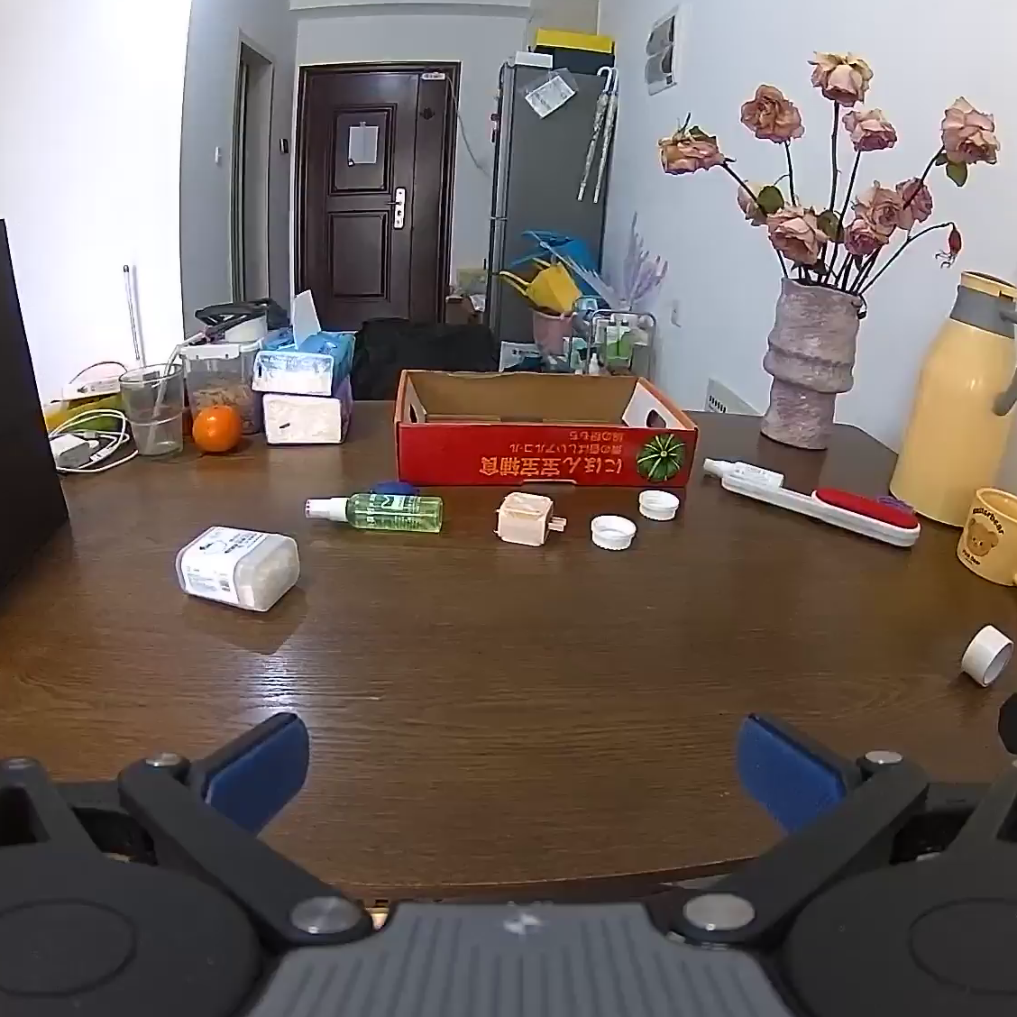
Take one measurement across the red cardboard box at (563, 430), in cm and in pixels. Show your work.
Physical size ≈ 32.9 cm
Opposite edges: (393, 428), (697, 432)
Size in the image = √((697 − 393)² + (432 − 428)²) = 304 px
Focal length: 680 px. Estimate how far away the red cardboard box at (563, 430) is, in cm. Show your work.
Depth = focal length × physical size / size in the image = 680 × 32.9 / 304 = 73.6 cm
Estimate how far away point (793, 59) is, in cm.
121.7
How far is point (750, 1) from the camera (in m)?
1.346
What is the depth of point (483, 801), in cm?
35.7
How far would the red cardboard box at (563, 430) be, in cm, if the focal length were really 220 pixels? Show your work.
Depth = focal length × physical size / size in the image = 220 × 32.9 / 304 = 23.8 cm
